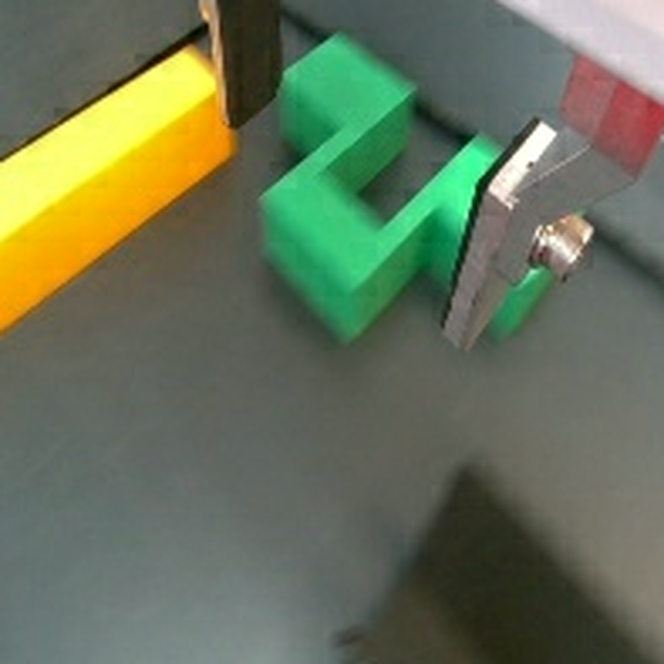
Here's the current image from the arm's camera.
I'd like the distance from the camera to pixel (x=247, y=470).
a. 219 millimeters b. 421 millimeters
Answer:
a. 219 millimeters
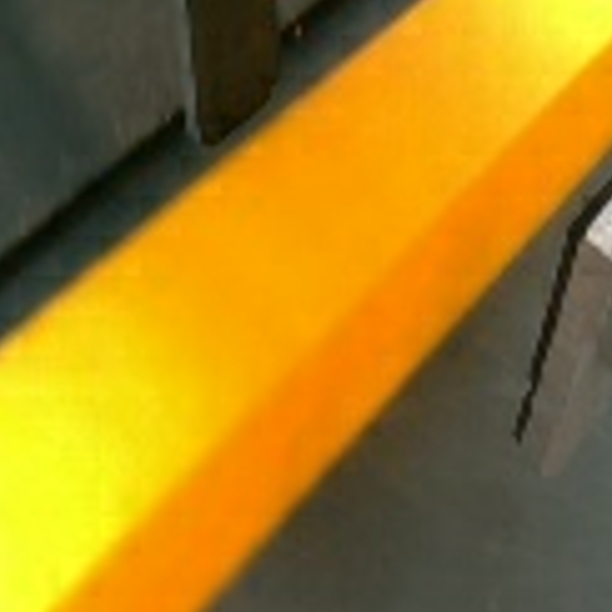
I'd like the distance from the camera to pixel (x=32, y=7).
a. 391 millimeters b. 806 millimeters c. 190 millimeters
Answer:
c. 190 millimeters
